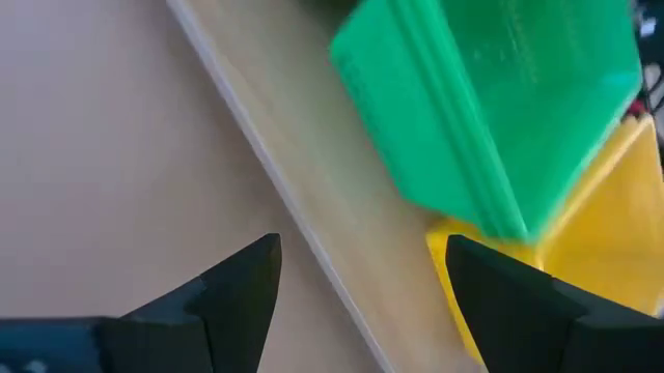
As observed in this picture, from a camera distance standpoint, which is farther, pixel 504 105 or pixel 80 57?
pixel 504 105

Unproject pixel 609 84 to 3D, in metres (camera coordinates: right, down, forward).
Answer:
(0.159, -0.061, 0.192)

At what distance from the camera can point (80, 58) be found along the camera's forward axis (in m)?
0.146

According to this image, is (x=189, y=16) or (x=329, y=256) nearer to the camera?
(x=189, y=16)

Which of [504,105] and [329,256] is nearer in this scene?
[329,256]

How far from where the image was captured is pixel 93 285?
15.0 centimetres

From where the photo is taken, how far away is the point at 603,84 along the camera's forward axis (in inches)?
7.64

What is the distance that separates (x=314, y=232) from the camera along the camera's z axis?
0.531ft

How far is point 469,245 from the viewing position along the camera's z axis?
96mm

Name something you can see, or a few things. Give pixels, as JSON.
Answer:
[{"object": "green basket", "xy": [488, 114]}]

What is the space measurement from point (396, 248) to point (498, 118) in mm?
103

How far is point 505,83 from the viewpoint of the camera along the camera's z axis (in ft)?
0.703

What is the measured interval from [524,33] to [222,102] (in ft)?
0.606

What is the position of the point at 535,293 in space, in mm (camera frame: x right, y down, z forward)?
(40, 21, 67)

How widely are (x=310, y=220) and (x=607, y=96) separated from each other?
7.11 inches

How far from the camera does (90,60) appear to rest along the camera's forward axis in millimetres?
148

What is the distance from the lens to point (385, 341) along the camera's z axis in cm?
18.6

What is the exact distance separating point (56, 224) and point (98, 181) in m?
0.024
